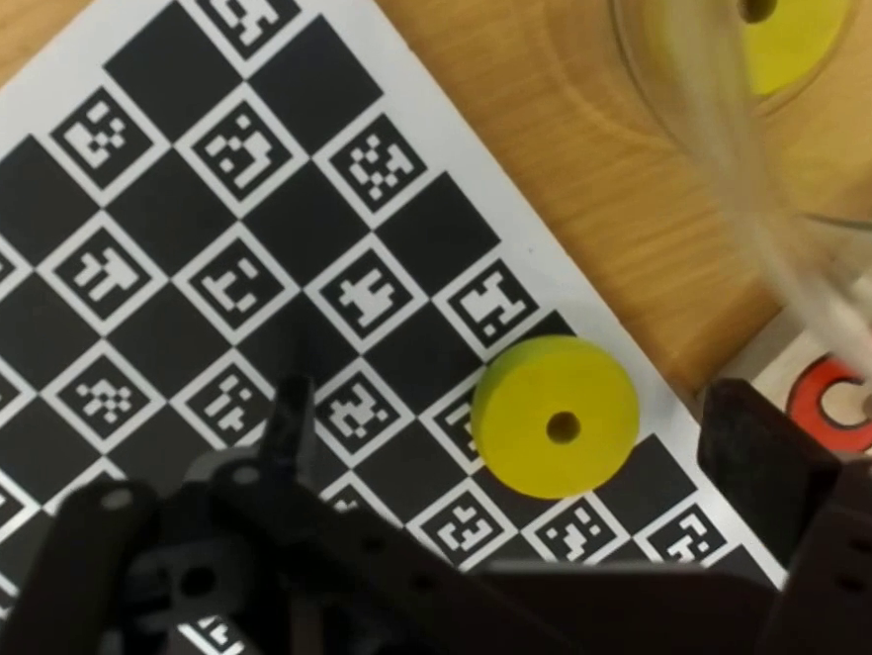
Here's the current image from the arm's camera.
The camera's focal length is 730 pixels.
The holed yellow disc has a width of thirty-seven millimetres.
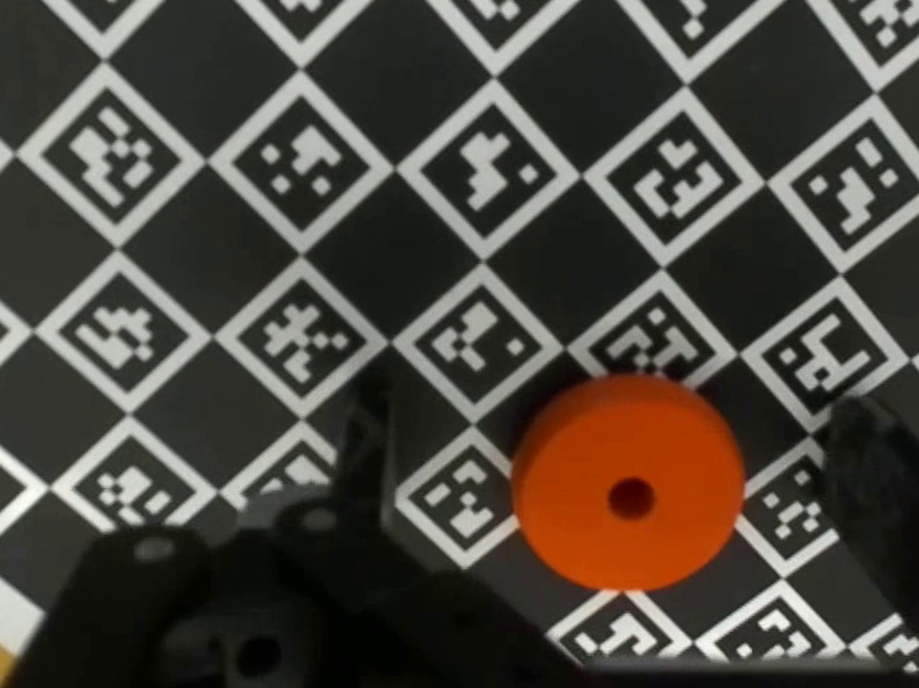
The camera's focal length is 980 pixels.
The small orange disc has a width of thirty-six millimetres.
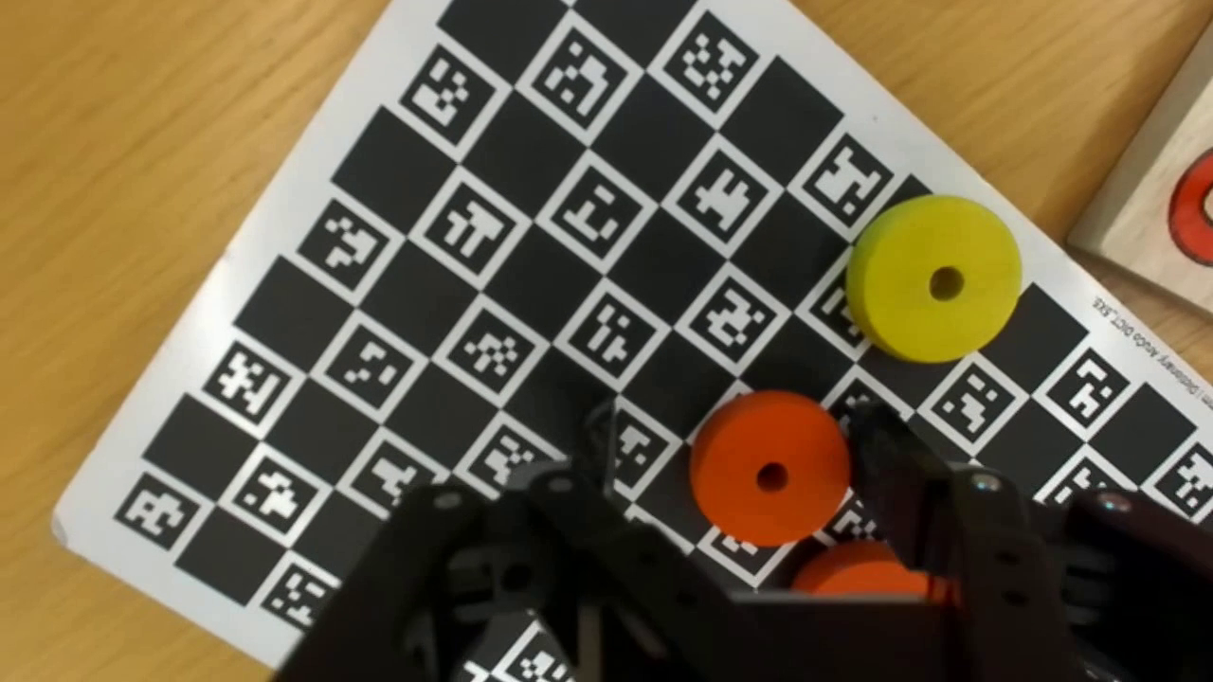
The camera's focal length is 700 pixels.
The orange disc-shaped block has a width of thirty-six millimetres.
